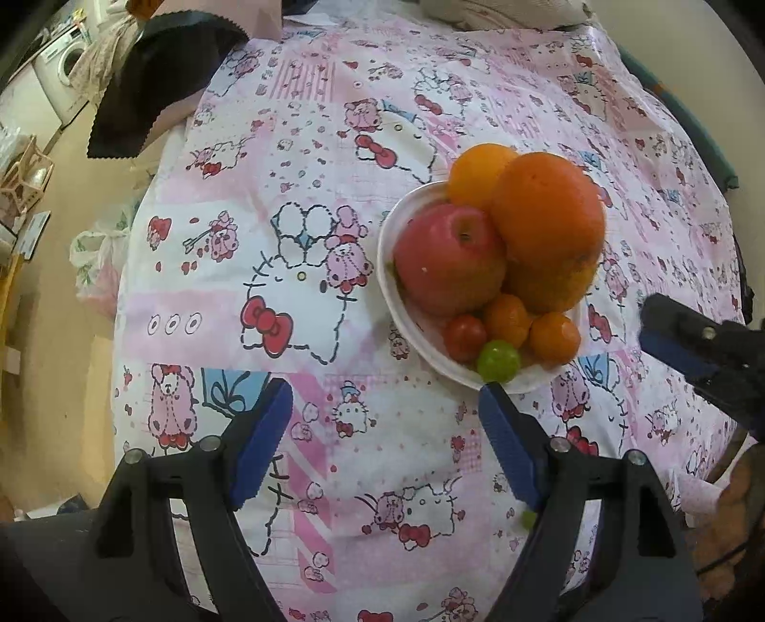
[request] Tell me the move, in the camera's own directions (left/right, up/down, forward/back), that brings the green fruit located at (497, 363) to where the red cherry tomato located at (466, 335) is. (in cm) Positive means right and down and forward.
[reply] -1.9, -1.8, 1.3
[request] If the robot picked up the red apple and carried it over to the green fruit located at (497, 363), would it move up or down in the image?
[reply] down
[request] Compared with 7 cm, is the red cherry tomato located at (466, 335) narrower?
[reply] Yep.
